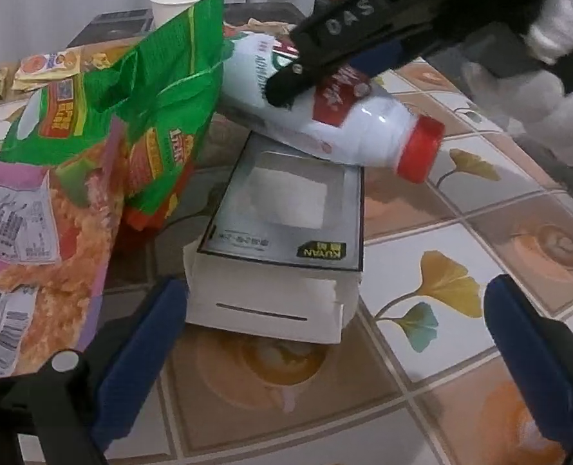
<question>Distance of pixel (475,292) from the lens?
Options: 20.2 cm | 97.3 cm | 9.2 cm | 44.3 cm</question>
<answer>20.2 cm</answer>
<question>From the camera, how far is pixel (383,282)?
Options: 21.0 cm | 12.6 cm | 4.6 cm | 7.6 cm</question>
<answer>21.0 cm</answer>
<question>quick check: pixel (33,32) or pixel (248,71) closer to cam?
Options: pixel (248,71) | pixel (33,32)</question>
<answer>pixel (248,71)</answer>
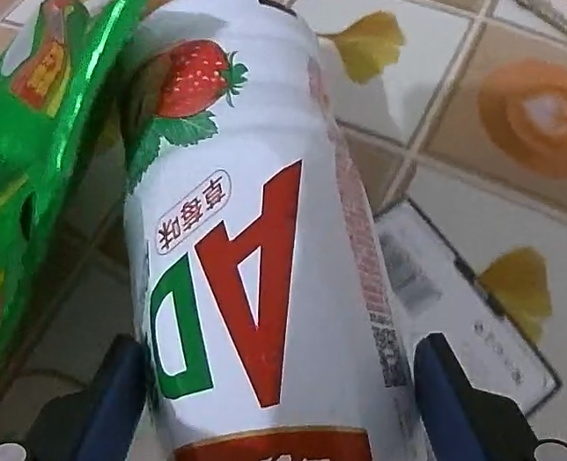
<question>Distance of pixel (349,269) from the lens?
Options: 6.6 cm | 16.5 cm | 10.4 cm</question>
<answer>10.4 cm</answer>
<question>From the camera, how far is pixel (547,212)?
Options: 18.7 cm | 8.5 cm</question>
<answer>18.7 cm</answer>
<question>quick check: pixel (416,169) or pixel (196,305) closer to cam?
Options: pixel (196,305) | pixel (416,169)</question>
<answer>pixel (196,305)</answer>
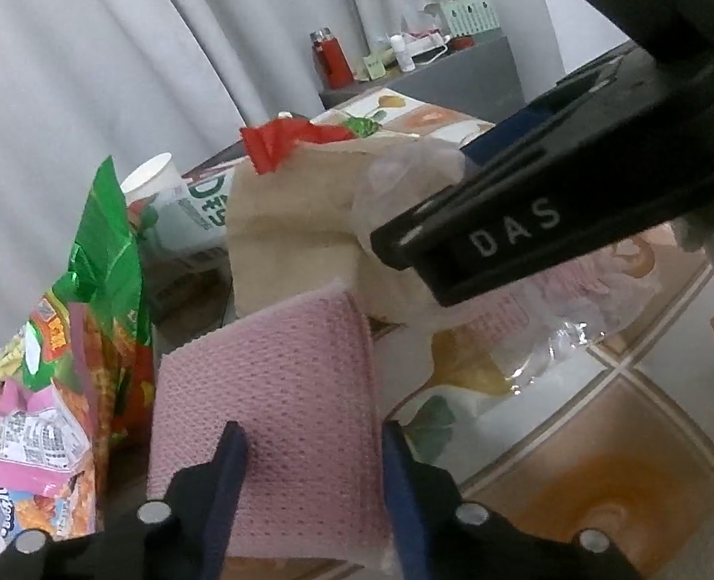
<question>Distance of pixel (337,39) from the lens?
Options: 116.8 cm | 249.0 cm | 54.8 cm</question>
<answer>116.8 cm</answer>
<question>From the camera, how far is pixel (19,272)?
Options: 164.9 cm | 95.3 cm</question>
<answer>95.3 cm</answer>
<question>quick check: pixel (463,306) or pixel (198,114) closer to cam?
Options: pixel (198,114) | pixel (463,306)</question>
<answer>pixel (463,306)</answer>
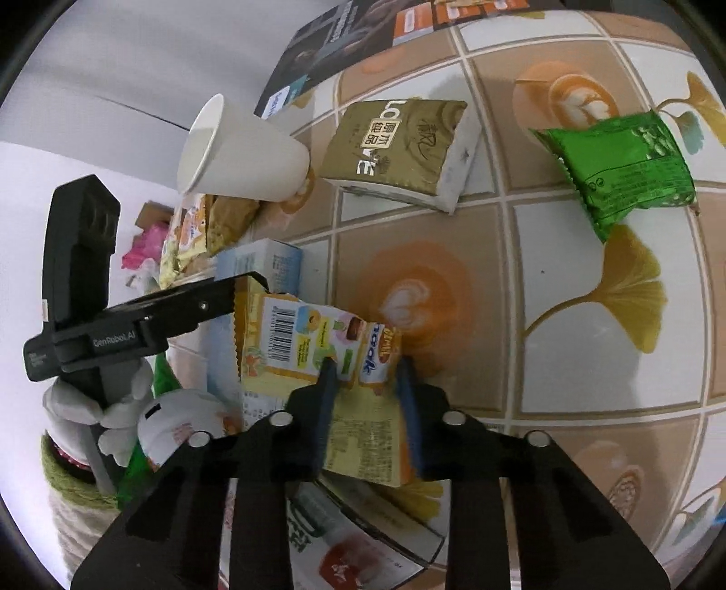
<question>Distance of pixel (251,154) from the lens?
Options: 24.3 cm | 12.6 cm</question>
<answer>12.6 cm</answer>
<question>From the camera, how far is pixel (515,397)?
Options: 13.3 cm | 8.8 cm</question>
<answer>8.8 cm</answer>
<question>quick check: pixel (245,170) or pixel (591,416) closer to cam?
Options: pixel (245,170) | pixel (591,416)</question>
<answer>pixel (591,416)</answer>
